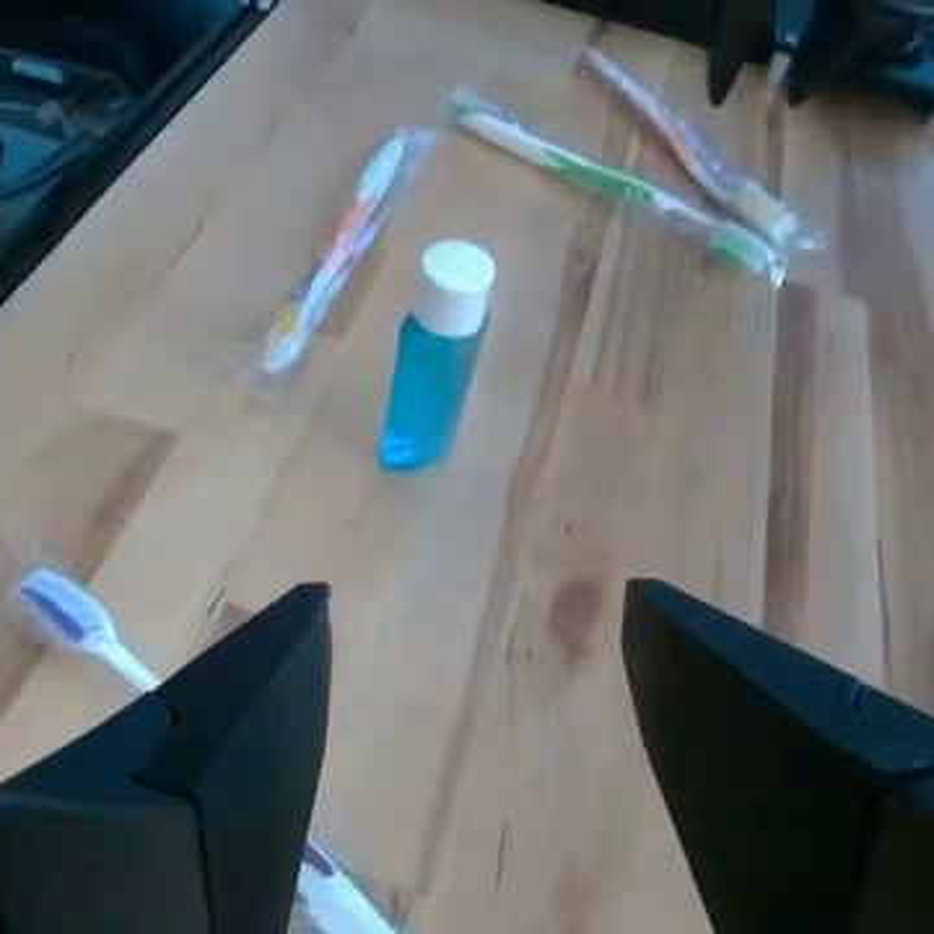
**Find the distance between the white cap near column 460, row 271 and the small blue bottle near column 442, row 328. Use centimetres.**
1.8 centimetres.

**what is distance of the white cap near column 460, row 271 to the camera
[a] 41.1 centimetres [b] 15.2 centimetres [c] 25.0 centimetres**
[c]

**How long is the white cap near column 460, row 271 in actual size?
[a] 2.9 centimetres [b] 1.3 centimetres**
[a]

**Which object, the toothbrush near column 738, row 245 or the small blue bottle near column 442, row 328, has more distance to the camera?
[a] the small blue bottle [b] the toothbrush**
[b]

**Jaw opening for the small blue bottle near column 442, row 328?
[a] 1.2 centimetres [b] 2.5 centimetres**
[b]

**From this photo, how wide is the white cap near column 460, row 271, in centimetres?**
2.0 centimetres.

